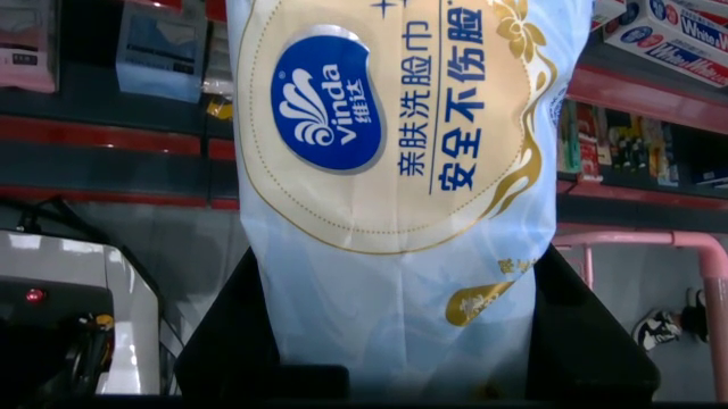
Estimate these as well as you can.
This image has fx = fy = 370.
Operator: Roughly how far is the spot at pixel (585,85) from the spot at pixel (152,330) in the actual scene in m? Leave out the unit.
Robot: 0.933
Operator: What's the 3D distance the spot at pixel (171,265) to the spot at pixel (125,96) in m? Leave out the unit.
Robot: 0.609
Operator: At what distance from the camera does the spot at pixel (636,177) appear in m? Leave out the unit.
Robot: 1.017
Operator: Say whether the spot at pixel (171,265) is located less than 2 meters from the camera that shot this. Yes or no?
Robot: Yes
Operator: Where along the depth axis is the spot at pixel (125,96), counting from the camera in m? Leave out the unit.
Robot: 0.609
Operator: Depth reading at the spot at pixel (152,330) in m? Leave out the unit.
Robot: 0.843
